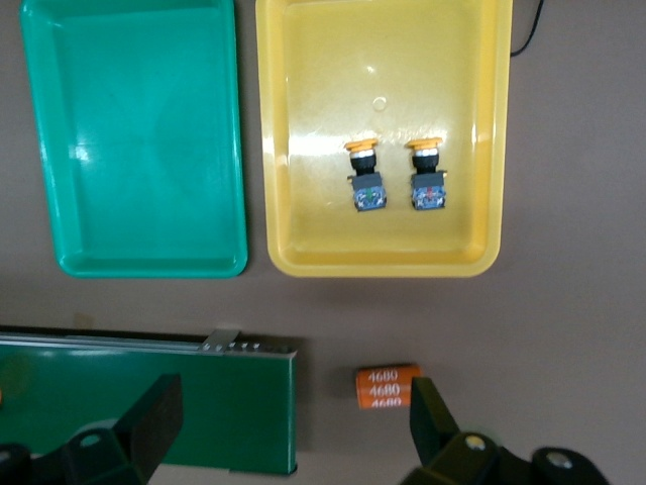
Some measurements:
**Tool tip moves 21 inches along its heading. Still short of the yellow tray near <394, 71> afterwards?**
no

**Sideways adjustment for the yellow tray near <394, 71>? Use inches. Digits only. Count right as positive.**
3.6

**you need to point at the yellow tray near <394, 71> - up or down in your camera picture?**
up

